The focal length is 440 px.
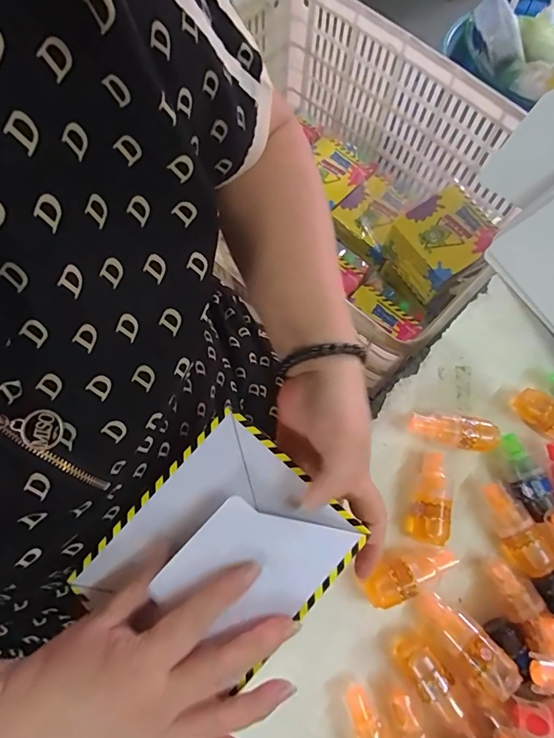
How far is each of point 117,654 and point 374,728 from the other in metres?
0.206

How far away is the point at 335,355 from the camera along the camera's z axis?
0.296 metres

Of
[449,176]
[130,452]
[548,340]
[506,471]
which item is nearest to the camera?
[130,452]

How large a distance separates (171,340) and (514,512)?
323 millimetres

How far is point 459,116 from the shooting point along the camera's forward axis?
0.701 m

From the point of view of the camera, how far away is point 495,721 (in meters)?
0.326

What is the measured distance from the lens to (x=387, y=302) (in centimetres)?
76.0

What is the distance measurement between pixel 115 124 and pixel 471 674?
0.420 m

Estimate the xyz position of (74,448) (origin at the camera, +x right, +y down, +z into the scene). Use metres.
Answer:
(-0.106, 0.042, 0.230)

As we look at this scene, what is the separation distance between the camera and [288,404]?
0.315 meters

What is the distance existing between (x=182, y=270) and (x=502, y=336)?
35.7 cm

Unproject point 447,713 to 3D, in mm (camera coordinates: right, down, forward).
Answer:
(128, 258, 326)

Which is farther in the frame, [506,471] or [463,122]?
[463,122]

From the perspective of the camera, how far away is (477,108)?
2.201ft

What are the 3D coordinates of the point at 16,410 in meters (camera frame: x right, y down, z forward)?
(-0.126, 0.020, 0.213)

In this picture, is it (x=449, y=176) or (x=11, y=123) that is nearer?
(x=11, y=123)

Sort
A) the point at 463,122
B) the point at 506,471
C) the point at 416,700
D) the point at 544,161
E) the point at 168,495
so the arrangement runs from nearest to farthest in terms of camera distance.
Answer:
the point at 168,495 < the point at 416,700 < the point at 506,471 < the point at 544,161 < the point at 463,122

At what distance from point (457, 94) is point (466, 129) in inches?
2.14

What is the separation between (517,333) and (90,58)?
43.6 centimetres

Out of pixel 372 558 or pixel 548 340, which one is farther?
pixel 548 340

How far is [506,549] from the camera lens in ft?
1.240

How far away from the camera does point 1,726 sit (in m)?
0.234

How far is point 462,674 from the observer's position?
337 millimetres
